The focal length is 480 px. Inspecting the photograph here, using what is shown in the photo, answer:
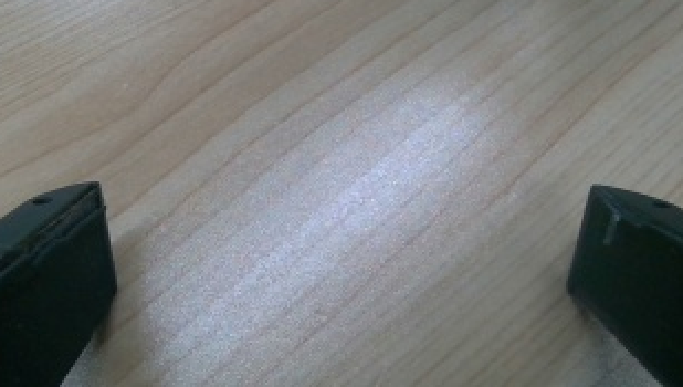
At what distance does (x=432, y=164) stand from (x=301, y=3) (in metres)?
0.06

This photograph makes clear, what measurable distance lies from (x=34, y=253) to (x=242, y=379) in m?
0.04

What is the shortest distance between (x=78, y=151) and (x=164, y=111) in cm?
2.1

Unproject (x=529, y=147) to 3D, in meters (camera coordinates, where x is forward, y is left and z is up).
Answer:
(0.116, -0.044, 0.011)

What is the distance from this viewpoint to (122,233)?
0.10m

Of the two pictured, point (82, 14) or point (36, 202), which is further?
point (82, 14)

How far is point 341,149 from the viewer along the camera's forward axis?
0.366ft

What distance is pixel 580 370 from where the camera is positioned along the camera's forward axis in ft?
0.31

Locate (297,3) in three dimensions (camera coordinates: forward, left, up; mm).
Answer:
(129, 12, 51)

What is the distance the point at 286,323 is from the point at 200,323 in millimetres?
17

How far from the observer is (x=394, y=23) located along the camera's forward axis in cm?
12.9

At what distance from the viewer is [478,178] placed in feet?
0.36

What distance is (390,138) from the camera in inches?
4.47

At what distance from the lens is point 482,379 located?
9.3cm

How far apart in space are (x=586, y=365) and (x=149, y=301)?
87mm

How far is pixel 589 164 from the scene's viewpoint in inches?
4.52

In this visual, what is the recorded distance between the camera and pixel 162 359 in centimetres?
8.9

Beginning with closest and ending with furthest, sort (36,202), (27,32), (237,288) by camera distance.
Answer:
(36,202) → (237,288) → (27,32)

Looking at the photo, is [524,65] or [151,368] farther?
[524,65]

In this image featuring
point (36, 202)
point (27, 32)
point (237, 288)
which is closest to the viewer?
point (36, 202)

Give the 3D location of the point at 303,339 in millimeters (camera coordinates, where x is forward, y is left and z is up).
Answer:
(93, 7, -29)

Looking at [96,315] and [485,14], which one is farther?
[485,14]

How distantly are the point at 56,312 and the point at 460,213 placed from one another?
80 millimetres
